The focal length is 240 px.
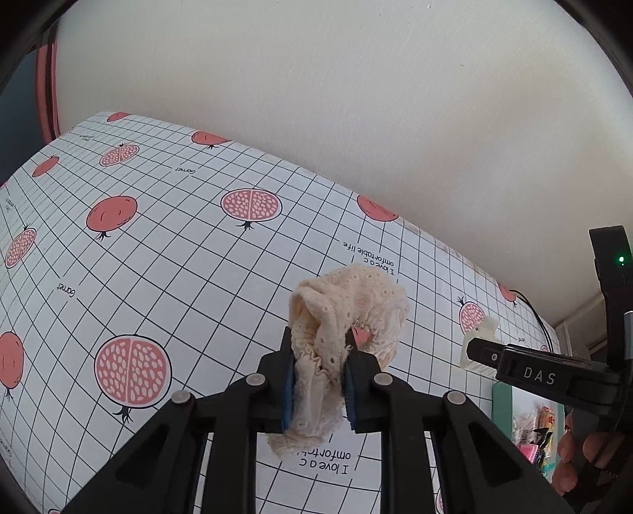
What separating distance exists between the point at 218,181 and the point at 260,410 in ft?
0.941

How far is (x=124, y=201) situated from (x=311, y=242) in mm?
238

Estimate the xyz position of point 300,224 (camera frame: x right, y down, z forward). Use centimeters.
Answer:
(-1.5, -5.3, 27.5)

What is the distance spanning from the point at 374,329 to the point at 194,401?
9.1 cm

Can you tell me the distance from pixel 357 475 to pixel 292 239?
237 millimetres

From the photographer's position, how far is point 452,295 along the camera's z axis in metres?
0.287

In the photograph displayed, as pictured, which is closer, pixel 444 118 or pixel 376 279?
pixel 376 279

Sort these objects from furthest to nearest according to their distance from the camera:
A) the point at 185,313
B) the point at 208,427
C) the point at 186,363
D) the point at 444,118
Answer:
the point at 444,118
the point at 185,313
the point at 186,363
the point at 208,427

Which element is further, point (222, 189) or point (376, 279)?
point (222, 189)

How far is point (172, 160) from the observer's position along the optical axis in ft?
0.924

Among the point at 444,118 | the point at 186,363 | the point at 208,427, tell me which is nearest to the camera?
the point at 208,427

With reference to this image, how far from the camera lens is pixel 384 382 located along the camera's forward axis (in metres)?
0.074

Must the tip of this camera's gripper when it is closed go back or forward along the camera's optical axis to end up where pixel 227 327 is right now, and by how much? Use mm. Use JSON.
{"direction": "forward", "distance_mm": 55}

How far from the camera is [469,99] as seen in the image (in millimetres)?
235

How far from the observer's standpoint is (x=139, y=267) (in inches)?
7.34

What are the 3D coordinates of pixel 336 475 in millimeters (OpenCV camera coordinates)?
(18, 157, 137)

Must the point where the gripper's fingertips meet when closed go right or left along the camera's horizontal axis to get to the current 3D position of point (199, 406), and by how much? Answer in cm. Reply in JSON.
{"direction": "left", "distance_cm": 3.7}

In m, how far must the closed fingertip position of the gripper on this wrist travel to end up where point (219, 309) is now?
0.099

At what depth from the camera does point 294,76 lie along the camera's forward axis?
304 millimetres

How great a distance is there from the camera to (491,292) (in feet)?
1.057

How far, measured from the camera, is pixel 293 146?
15.58 inches

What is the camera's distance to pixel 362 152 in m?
0.368

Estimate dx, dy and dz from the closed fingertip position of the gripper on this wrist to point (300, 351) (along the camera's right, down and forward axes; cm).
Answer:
(-0.5, -0.2, -3.6)

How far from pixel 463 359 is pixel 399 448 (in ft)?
0.603

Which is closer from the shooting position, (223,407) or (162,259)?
(223,407)

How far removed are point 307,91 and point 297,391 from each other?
412 millimetres

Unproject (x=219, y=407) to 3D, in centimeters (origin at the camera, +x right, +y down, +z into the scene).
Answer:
(-2.9, 4.2, 6.2)
